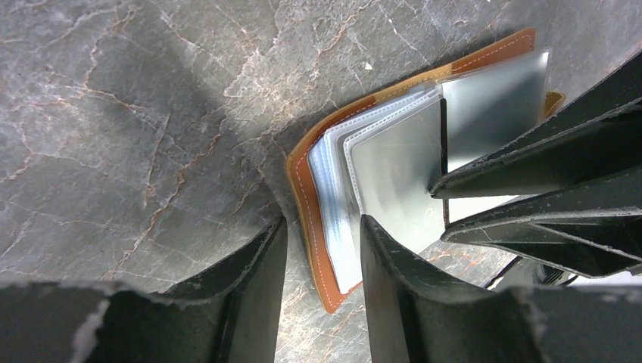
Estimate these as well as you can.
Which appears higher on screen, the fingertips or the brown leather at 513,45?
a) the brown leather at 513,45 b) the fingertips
a) the brown leather at 513,45
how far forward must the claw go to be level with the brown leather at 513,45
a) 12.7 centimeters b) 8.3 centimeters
b) 8.3 centimeters
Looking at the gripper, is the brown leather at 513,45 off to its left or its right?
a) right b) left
a) right
